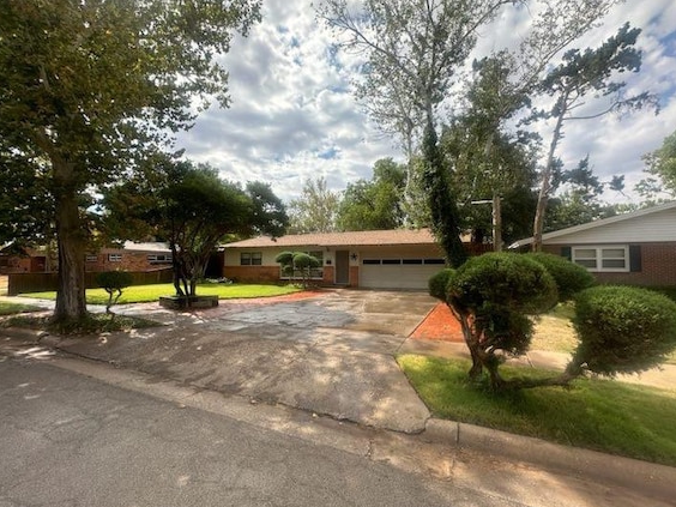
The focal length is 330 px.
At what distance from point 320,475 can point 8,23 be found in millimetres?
8797

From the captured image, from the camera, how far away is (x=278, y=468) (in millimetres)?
2788

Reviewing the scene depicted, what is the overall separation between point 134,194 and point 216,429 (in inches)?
306

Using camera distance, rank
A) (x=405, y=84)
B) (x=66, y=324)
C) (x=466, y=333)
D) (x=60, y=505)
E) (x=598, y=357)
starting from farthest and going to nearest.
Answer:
1. (x=405, y=84)
2. (x=66, y=324)
3. (x=466, y=333)
4. (x=598, y=357)
5. (x=60, y=505)

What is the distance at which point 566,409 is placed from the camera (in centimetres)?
360

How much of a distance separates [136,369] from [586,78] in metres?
18.9

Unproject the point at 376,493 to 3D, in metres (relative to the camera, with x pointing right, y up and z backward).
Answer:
(0.29, -1.81, -2.50)

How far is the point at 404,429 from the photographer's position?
345 cm

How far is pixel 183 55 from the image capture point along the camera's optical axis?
9.76 meters

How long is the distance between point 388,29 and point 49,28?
483 inches

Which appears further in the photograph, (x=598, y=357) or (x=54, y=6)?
(x=54, y=6)

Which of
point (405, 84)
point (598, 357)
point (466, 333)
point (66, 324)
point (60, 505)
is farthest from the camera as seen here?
point (405, 84)

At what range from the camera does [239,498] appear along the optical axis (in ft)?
7.86

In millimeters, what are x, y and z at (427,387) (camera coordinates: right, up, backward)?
(1143, -1725, -4264)

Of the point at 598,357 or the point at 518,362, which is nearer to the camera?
the point at 598,357

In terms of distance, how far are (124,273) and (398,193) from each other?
51.3 ft

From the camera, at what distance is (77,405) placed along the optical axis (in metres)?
3.97

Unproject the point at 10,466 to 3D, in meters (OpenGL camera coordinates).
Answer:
(-2.69, -1.76, -2.72)

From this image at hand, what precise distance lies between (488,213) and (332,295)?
39.2 feet

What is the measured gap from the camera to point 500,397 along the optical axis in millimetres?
3840

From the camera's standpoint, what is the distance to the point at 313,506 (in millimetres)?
2333

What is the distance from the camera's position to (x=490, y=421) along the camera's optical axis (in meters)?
3.40

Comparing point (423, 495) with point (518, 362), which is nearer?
point (423, 495)
